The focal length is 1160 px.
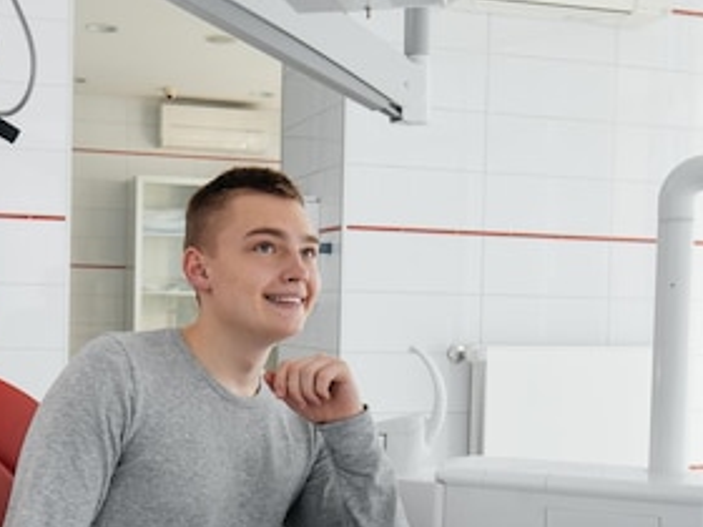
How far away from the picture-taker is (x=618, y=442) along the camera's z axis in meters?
4.01

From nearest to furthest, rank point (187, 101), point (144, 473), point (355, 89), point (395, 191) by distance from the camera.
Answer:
point (144, 473) < point (355, 89) < point (395, 191) < point (187, 101)

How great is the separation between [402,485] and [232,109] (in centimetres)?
624

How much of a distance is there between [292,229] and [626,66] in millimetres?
2725

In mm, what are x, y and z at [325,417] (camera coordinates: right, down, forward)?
(-38, 220, 1634)

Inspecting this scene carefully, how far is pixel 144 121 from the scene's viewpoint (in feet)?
26.2

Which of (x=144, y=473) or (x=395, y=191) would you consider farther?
(x=395, y=191)

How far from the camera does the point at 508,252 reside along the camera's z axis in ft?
13.0

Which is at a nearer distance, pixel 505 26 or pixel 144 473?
pixel 144 473

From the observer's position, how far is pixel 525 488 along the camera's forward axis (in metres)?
1.94

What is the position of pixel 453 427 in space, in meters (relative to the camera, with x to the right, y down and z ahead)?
(0.34, 0.56, 3.90)

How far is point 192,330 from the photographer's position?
1733 mm

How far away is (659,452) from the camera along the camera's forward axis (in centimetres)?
200

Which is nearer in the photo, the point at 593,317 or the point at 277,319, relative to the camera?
the point at 277,319

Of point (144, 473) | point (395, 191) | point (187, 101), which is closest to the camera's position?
point (144, 473)

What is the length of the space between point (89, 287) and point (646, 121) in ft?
15.0

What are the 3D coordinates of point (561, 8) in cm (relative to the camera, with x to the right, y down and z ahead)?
(67, -81, 386)

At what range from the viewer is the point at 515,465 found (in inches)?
80.9

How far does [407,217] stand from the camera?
3851mm

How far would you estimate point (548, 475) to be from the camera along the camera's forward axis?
1.95 m

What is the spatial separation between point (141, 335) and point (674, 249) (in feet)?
2.96

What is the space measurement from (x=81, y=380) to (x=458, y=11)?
2.69m

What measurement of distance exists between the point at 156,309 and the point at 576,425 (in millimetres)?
4243
